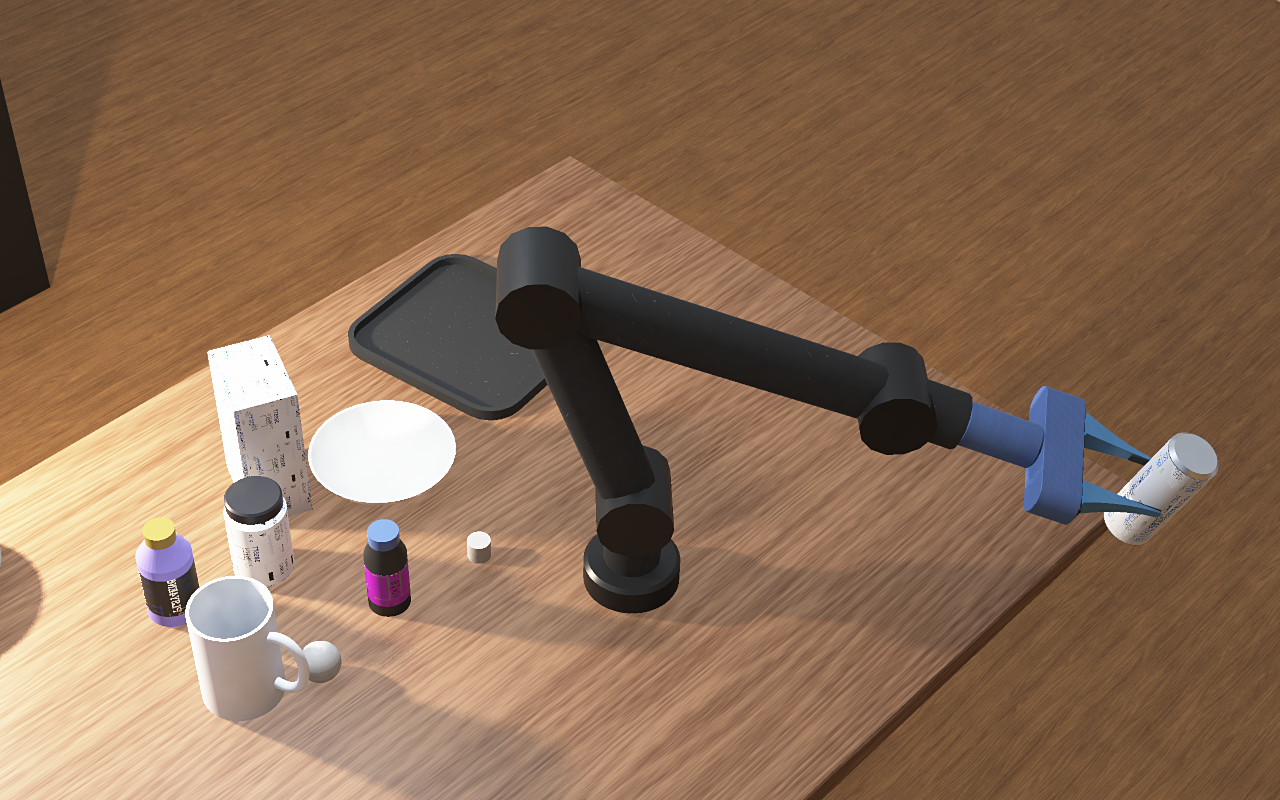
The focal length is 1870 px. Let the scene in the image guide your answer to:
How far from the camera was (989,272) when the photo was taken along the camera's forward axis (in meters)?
3.38

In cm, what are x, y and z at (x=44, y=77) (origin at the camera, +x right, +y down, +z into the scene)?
(-119.6, -64.8, 376.2)

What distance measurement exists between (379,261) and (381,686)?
5.505 feet

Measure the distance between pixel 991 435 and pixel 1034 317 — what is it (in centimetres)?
156.5

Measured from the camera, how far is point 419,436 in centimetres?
201.4

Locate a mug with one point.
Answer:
[246,660]

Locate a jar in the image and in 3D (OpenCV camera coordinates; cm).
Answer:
(258, 530), at (-36.7, 12.6, 180.4)

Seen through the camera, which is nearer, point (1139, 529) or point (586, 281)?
point (586, 281)

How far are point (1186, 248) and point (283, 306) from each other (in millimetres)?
1642

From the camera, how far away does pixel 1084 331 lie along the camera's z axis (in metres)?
3.27

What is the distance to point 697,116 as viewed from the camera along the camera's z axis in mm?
3723

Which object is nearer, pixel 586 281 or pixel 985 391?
pixel 586 281

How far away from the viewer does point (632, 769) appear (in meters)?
1.72

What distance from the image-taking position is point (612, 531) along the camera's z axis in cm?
177.9

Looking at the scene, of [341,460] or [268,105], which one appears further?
[268,105]

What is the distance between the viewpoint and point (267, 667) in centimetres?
171.6

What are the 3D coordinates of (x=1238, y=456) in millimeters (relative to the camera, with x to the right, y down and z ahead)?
(973, 92, 3046)

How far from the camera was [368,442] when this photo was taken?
201.4 cm

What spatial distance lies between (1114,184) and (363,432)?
2034 mm
